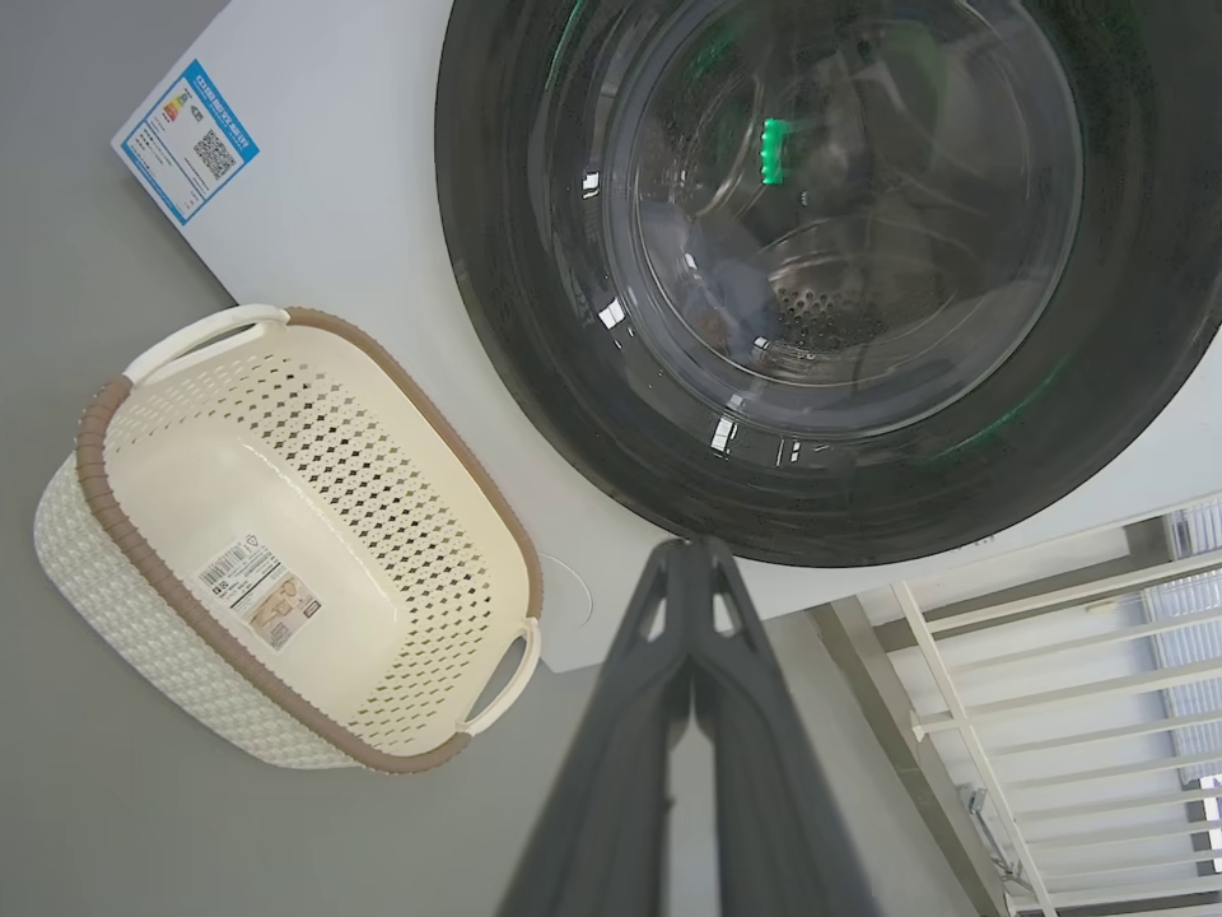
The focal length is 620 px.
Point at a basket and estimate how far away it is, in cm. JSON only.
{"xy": [287, 552], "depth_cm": 46.0}
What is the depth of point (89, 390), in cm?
38.0
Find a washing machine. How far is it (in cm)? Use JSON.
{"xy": [876, 284], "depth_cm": 41.8}
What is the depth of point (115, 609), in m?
0.297
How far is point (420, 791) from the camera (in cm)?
49.2
